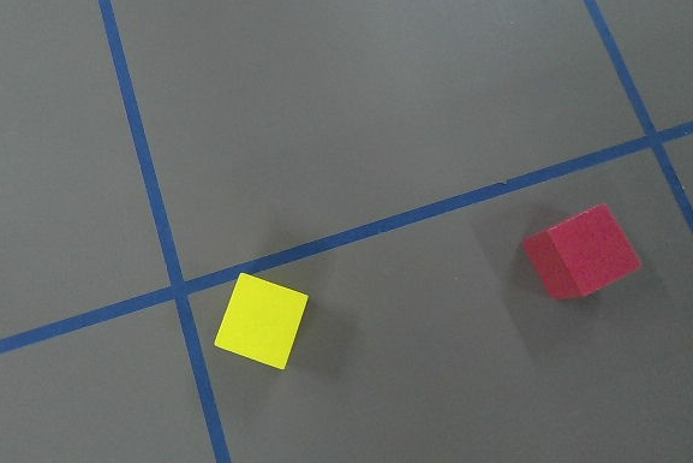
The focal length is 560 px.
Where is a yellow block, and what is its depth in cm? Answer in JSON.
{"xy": [264, 312], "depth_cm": 38.0}
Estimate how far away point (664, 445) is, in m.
0.413
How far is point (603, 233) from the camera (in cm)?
39.6
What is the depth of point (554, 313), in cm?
43.2
